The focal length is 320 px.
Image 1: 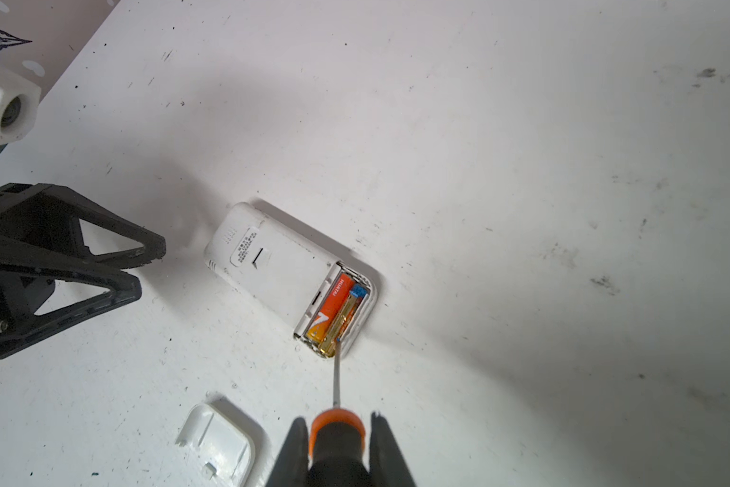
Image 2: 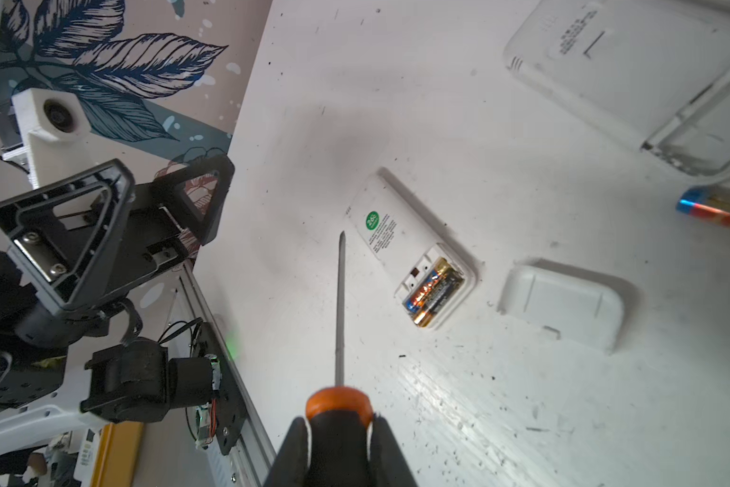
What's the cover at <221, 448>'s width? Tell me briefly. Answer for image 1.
roughly 3.6cm
